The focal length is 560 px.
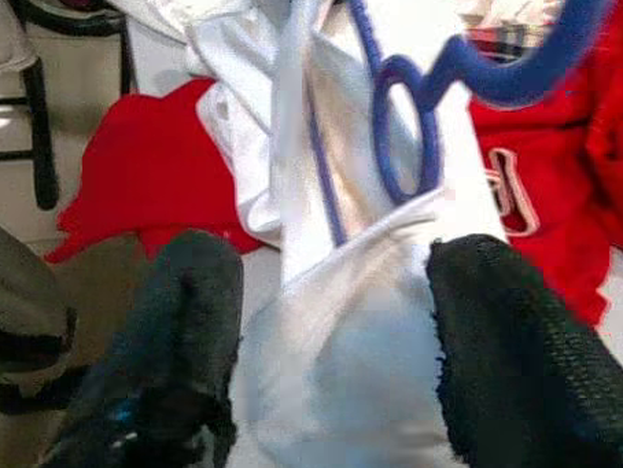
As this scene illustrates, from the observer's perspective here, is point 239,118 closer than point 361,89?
No

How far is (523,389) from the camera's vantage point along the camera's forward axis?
0.064m

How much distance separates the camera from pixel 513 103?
8.5cm

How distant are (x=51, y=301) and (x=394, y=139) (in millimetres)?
580

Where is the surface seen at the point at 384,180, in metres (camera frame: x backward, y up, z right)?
(-0.149, 0.014, 0.020)

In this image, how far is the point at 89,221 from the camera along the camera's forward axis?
33.3cm

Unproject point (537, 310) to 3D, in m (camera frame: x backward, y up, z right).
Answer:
(-0.070, -0.010, 0.028)

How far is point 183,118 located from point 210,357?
29.6 centimetres

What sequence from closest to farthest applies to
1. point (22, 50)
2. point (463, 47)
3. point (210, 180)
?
point (463, 47) → point (210, 180) → point (22, 50)

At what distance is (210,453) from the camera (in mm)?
67

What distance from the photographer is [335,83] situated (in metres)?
0.177

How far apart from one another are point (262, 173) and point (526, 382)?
10.49 inches

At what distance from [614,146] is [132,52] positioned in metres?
0.356

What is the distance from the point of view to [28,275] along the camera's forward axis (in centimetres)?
56.5

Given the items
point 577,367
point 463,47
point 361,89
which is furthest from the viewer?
point 361,89

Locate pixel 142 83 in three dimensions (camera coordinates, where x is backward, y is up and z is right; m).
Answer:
(-0.378, 0.105, -0.118)

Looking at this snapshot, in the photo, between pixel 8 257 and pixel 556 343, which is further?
pixel 8 257

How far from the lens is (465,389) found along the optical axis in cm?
7.7

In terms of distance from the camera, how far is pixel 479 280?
81 mm

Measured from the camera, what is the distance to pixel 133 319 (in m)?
0.072

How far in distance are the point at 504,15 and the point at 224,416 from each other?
440mm

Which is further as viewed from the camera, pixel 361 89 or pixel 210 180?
pixel 210 180
